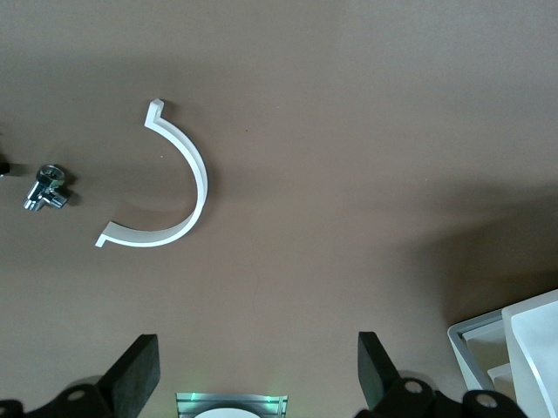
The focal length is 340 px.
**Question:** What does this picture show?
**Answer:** It shows a brownish-grey surface with a white C-shaped piece, a small shiny metal fitting and part of a white container, with dark gripper fingers at the bottom edge.

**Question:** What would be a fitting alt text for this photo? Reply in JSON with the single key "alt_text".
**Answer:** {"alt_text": "A white curved piece and a shiny metal fitting on a plain brownish-grey surface, seen from above a gripper"}

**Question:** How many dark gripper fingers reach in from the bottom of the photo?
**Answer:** Two dark gripper fingers reach in from the bottom.

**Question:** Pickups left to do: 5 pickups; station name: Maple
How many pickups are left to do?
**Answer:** There are 5 pickups left to do.

**Question:** Can you see if the small metal fitting at (48, 186) is left of the fingertips?
**Answer:** Yep

